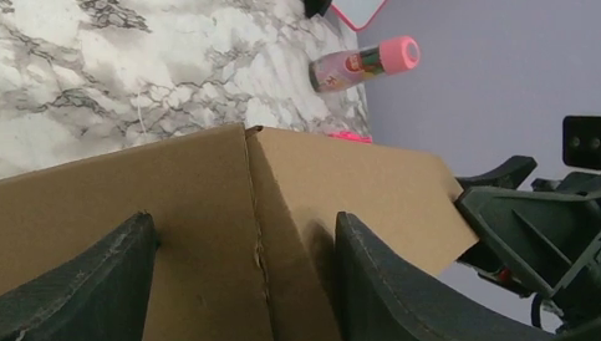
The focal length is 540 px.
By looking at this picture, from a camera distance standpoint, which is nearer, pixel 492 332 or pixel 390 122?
pixel 492 332

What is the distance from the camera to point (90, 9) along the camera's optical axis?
346 millimetres

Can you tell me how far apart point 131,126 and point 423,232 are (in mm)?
221

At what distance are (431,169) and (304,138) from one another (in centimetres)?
15.8

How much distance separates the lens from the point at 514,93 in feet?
2.784

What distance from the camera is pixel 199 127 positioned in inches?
17.36

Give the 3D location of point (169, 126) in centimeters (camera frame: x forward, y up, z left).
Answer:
(40.6, 3.4, 10.0)

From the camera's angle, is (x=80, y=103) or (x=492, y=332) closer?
(x=492, y=332)

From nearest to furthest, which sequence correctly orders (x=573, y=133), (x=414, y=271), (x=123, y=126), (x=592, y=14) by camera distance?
(x=414, y=271)
(x=123, y=126)
(x=573, y=133)
(x=592, y=14)

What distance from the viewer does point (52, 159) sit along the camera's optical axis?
30.0 centimetres

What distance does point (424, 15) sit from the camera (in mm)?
917

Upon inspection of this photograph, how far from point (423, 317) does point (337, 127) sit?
68.5cm

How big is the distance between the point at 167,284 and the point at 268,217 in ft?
0.118

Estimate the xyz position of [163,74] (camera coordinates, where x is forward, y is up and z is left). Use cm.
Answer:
(41.0, 7.5, 10.6)

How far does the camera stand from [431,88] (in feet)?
2.970

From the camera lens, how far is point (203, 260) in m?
0.146

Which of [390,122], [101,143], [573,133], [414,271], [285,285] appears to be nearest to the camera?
[414,271]

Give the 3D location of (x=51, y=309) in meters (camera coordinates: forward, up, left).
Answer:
(0.079, -0.021, 0.038)

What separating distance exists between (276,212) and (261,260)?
0.52 inches

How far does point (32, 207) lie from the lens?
16.8cm

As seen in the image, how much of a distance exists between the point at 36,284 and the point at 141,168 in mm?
66

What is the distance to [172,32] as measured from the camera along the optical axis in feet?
1.404

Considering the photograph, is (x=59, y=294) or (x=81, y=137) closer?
(x=59, y=294)
